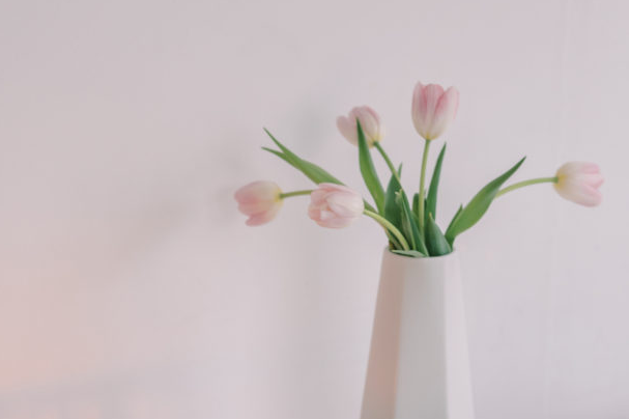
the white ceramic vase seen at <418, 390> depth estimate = 1.74 m
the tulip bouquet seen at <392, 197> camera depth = 1.76 m
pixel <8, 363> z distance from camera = 1.77 m
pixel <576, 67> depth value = 1.97 m
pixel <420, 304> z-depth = 1.73 m
